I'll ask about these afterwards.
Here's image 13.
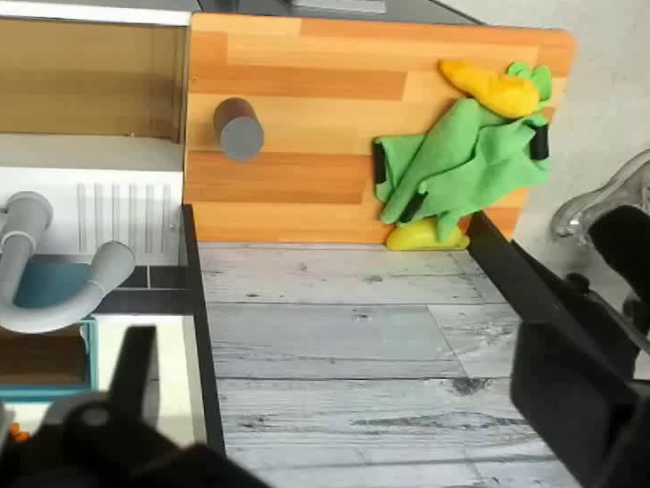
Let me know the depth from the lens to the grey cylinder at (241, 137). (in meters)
0.620 m.
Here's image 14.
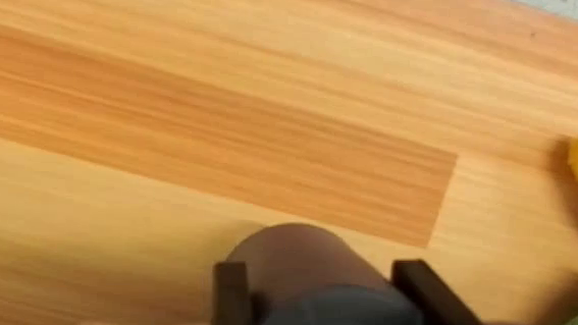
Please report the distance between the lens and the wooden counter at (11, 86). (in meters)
0.210 m.
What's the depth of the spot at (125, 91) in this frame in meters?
0.216 m.
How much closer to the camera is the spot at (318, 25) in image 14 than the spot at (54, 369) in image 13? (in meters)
0.451 m.
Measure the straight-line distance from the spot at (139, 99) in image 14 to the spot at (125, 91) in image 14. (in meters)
0.004 m.
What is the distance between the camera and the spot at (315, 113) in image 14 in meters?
0.227 m.
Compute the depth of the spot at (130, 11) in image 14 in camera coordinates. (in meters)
0.214 m.
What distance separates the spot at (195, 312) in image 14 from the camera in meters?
0.228 m.
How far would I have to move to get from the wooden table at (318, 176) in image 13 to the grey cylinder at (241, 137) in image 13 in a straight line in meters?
0.132 m.
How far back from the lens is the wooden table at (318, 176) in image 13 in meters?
0.728 m.
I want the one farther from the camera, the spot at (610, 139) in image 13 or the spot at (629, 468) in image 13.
The spot at (610, 139) in image 13.
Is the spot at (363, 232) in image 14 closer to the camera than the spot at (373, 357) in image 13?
Yes.
